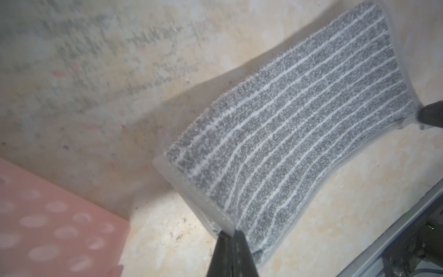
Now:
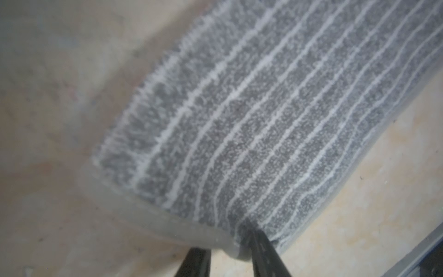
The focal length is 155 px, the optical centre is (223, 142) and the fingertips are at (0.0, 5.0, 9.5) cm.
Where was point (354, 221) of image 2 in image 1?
[321, 213]
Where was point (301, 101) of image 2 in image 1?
[273, 141]
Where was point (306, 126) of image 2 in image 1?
[276, 157]
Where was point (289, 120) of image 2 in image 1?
[266, 151]
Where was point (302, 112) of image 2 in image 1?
[274, 148]
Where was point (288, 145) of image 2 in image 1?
[265, 168]
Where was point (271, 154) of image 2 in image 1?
[255, 170]
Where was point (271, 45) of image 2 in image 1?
[258, 107]
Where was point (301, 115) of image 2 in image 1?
[273, 150]
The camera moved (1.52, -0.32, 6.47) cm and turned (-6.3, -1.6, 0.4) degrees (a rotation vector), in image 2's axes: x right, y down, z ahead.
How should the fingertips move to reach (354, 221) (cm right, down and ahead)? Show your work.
Same point in image 1: (321, 213)
Lens distortion: small
Without the rotation = (321, 213) rotated by (6.3, 1.6, -0.4) degrees = (323, 194)
Shift in x = 323 − 354 = -31 px
Pixels from centre = 323 − 223 = 100 px
Depth = (focal length × move right − pixels from centre × move ahead) ÷ shift = (155 × 1.52 − 100 × 6.47) ÷ (-31) = (235.6 − 647) ÷ (-31) = -411.4 ÷ (-31) = 13.3 cm
Right of the camera ≈ 11.2 cm
Down from the camera ≈ 6.4 cm
From the fingertips = (right, down, depth) − fingertips = (11.2, 6.4, 13.3) − (0.0, 5.0, 9.5) = (11.2, 1.4, 3.8) cm
If I closed now, would that point be between the fingertips? no
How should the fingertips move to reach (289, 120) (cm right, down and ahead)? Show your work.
Same point in image 1: (266, 151)
Lens distortion: small, but non-square pixels can throw off triangulation
Depth ≈ 7.6 cm
Right of the camera = (x − centre x) × depth ÷ focal length = (289 − 223) × 7.6 ÷ 155 = 3.2 cm
Down from the camera = (y − centre y) × depth ÷ focal length = (120 − 142) × 7.6 ÷ 155 = -1.1 cm
From the fingertips = (right, down, depth) − fingertips = (3.2, -1.1, 7.6) − (0.0, 5.0, 9.5) = (3.2, -6.1, -1.9) cm
If I closed now, would that point be between the fingertips? no
